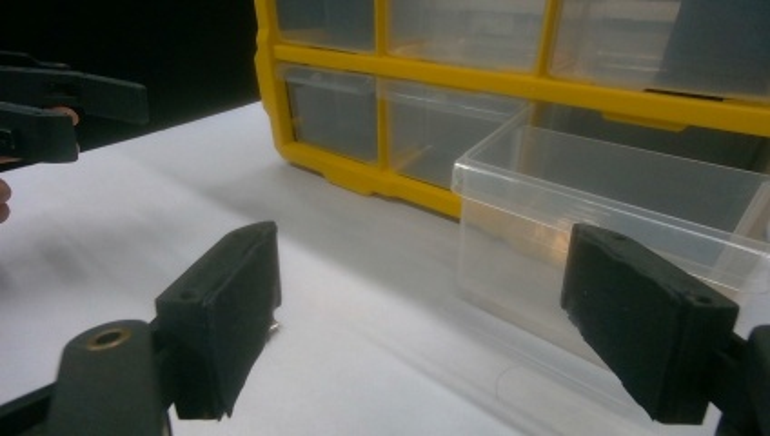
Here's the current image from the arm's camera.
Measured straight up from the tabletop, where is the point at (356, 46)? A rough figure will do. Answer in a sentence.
Measured up from the tabletop, the point at (356, 46) is at 123 millimetres.

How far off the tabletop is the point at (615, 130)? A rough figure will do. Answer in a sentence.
The point at (615, 130) is 98 millimetres above the tabletop.

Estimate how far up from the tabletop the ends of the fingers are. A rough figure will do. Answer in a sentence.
The tool tip's height over the tabletop is 114 millimetres.

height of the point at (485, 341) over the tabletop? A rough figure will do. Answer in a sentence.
Measured up from the tabletop, the point at (485, 341) is at 0 millimetres.

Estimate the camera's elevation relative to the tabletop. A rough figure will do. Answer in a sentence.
The camera is 181 millimetres above the tabletop.

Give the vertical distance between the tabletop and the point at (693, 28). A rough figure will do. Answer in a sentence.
Measured up from the tabletop, the point at (693, 28) is at 152 millimetres.

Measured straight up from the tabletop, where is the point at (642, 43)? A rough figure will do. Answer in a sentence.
The point at (642, 43) is 144 millimetres above the tabletop.

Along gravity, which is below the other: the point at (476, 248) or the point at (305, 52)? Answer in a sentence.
Of the point at (476, 248) and the point at (305, 52), the point at (476, 248) is lower.

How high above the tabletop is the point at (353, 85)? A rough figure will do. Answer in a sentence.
Measured up from the tabletop, the point at (353, 85) is at 96 millimetres.

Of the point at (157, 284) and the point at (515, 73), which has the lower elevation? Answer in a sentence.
The one that's lower is the point at (157, 284).

